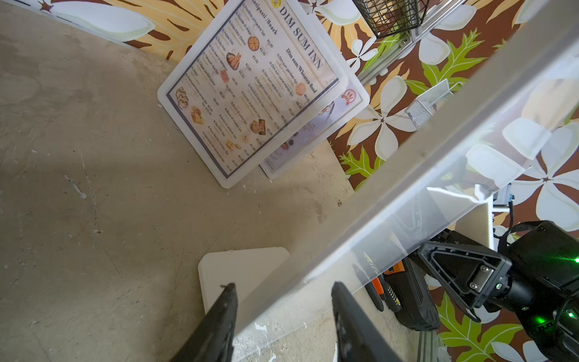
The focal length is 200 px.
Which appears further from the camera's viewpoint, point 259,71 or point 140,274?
point 259,71

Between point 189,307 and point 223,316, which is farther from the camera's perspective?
point 189,307

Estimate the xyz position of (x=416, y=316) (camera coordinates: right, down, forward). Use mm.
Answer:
(304, 306, 481)

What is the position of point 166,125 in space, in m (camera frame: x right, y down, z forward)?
(-0.173, -0.071, 0.288)

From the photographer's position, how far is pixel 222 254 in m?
0.25

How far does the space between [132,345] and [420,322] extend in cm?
57.6

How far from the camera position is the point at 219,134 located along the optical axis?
28.7cm

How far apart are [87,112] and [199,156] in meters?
0.12

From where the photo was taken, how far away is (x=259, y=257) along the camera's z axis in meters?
0.29

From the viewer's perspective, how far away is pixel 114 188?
207mm

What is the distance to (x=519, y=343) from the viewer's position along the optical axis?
537mm

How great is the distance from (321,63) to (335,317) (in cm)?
23.9

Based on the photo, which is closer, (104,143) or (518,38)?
(518,38)

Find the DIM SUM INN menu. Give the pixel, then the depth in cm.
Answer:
(250, 90), 26.5 cm

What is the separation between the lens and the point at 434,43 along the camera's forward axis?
624mm

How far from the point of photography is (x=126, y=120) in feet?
0.82

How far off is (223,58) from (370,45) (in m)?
0.53

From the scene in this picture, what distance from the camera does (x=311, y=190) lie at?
0.50 metres
